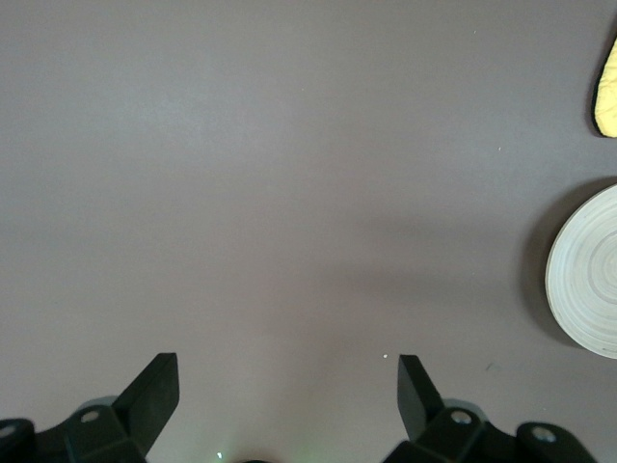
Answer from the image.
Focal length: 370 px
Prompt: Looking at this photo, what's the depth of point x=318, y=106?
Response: 57.5 centimetres.

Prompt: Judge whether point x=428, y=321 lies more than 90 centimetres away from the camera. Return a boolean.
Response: False

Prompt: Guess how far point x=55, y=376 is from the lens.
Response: Maybe 66.0 centimetres.

